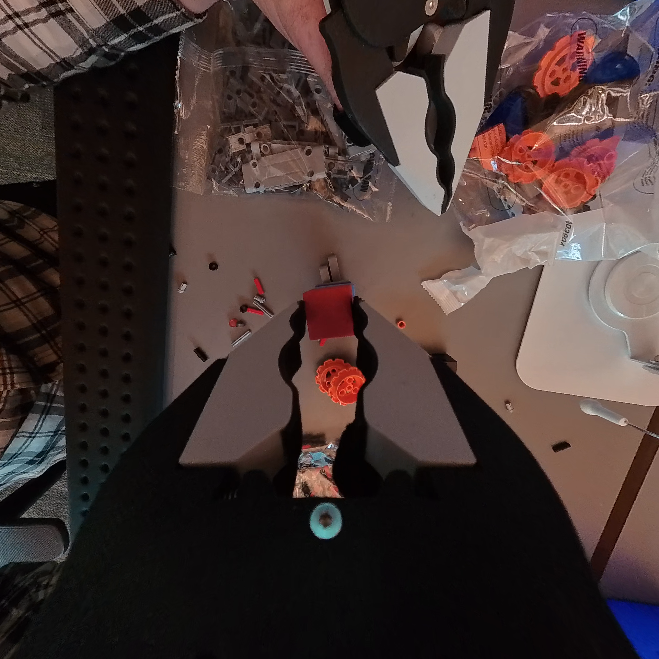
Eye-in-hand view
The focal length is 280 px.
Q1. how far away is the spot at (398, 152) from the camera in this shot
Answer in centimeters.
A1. I'd estimate 15.8 cm.

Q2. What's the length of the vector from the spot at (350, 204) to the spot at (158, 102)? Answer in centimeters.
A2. Around 17.4 cm.

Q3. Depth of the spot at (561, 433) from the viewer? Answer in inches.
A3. Depth: 11.5 in.

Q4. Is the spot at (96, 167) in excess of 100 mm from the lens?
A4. yes

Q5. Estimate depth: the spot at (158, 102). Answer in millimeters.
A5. 223 mm from the camera.

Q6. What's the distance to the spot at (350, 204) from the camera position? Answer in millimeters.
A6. Approximately 235 mm.

